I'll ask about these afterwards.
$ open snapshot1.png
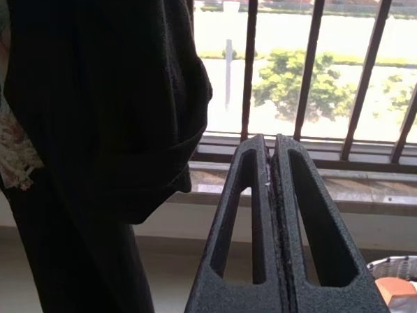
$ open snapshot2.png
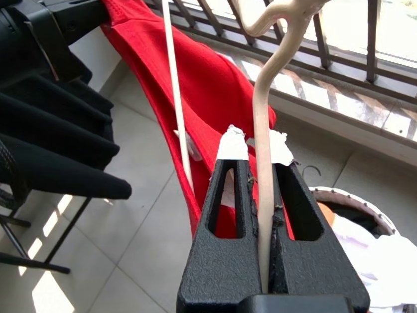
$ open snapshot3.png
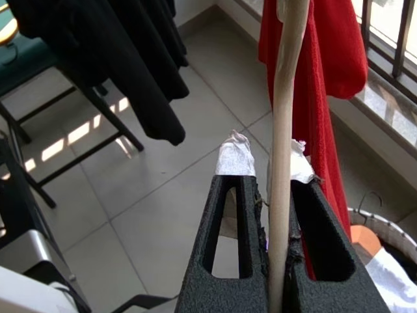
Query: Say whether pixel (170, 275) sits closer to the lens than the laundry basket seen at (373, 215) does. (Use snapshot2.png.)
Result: no
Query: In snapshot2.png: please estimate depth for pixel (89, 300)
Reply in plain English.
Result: Pixel (89, 300) appears at a camera distance of 1419 mm.
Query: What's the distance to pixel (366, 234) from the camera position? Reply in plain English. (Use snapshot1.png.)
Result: Pixel (366, 234) lies at roughly 1227 mm from the camera.
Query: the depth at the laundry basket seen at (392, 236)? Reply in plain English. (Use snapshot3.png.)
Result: Along the camera's viewing axis, the laundry basket seen at (392, 236) is 951 mm out.
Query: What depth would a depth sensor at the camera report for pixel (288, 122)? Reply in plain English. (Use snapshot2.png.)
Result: The range from the camera to pixel (288, 122) is 1274 mm.
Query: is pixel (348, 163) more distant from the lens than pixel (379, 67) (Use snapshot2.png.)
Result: yes
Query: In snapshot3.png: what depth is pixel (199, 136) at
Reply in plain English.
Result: Seen from the camera, pixel (199, 136) lies at a depth of 1726 mm.
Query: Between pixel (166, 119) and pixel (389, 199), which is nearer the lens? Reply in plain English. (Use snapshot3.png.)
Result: Of pixel (166, 119) and pixel (389, 199), the one nearer the lens is pixel (166, 119).
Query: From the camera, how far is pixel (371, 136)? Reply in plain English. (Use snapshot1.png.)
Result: The photo places pixel (371, 136) at a depth of 1185 mm.
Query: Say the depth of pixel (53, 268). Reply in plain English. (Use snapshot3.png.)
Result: The distance between the lens and pixel (53, 268) is 561 mm.
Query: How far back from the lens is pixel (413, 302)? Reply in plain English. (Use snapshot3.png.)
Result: Seen from the camera, pixel (413, 302) lies at a depth of 828 mm.
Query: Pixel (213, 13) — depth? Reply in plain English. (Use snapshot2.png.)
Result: Pixel (213, 13) sits 1091 mm from the camera.
